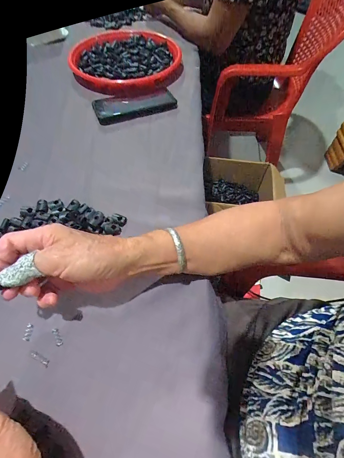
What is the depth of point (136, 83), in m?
0.552
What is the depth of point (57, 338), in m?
0.281
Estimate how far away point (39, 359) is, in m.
0.269
